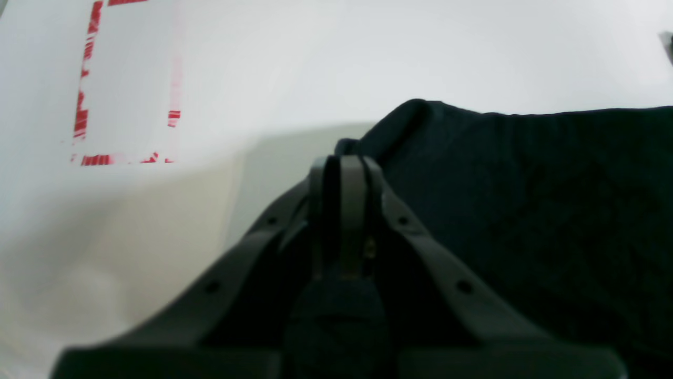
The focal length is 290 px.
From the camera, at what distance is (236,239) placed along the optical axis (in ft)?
0.682

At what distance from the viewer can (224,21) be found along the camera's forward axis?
249 millimetres

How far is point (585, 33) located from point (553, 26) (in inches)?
1.07

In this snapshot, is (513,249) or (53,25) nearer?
(513,249)

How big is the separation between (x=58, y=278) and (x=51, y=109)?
0.139m

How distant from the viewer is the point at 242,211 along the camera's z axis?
0.697 ft

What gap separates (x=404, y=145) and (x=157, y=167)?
18.9 centimetres

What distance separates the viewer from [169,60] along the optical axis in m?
0.242

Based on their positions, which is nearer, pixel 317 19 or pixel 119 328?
pixel 119 328

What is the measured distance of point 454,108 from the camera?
20.5 cm

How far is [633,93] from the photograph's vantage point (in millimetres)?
227

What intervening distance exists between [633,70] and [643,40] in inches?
1.25

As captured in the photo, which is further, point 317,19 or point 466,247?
point 317,19

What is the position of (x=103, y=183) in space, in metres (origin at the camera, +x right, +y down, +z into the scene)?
(-0.185, -0.007, 0.219)

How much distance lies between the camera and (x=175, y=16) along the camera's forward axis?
251mm

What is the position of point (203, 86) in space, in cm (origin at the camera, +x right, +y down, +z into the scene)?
(-11.5, -8.8, 23.6)

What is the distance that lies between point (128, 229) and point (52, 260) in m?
0.059

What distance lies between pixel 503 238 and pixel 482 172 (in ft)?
0.152

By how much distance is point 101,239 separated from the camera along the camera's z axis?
210 millimetres

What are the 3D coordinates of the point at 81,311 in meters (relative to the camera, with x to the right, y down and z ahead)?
(-0.185, 0.084, 0.200)

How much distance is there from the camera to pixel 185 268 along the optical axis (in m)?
0.204
